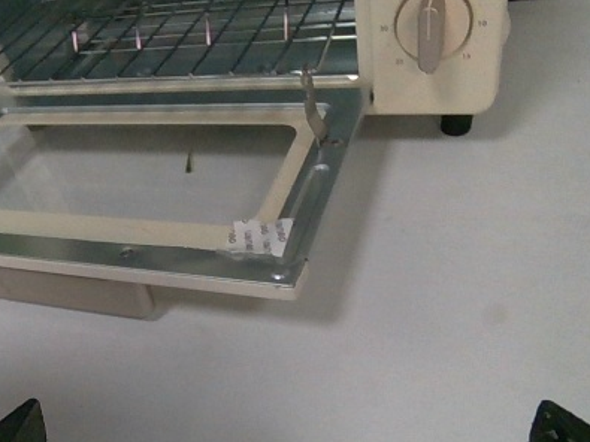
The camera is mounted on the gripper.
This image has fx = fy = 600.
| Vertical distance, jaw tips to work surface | 126 mm |
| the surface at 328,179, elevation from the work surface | 44 mm |
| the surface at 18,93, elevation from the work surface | 47 mm |
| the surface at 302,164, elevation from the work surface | 43 mm |
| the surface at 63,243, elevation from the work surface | 42 mm |
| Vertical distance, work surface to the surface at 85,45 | 44 mm |
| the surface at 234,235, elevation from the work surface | 42 mm |
